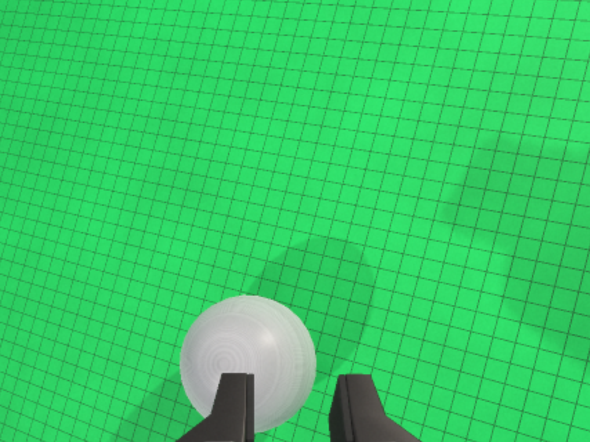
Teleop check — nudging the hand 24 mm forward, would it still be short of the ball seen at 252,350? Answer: Yes
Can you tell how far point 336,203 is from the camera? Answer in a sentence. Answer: From the viewpoint of this photo, point 336,203 is 244 mm away.
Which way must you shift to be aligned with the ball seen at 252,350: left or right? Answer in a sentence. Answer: Relative to the gripper, the ball seen at 252,350 is on the left.
